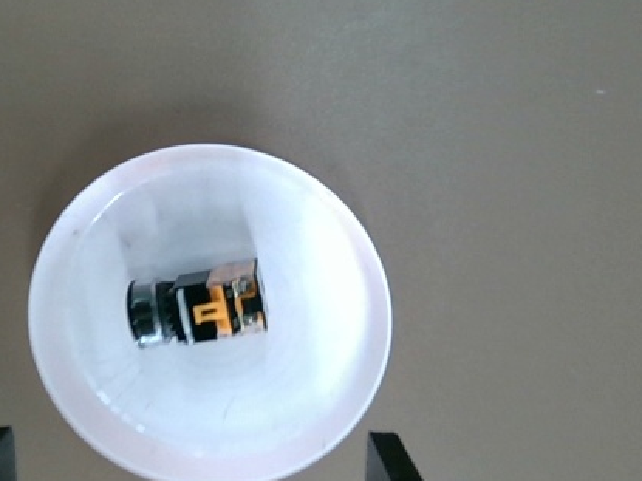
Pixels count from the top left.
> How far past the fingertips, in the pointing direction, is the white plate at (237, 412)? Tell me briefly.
159 mm more.
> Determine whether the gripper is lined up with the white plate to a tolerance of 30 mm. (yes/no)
no
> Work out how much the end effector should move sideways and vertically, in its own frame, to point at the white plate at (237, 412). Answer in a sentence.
Move the gripper 13 mm to the right and 60 mm down.
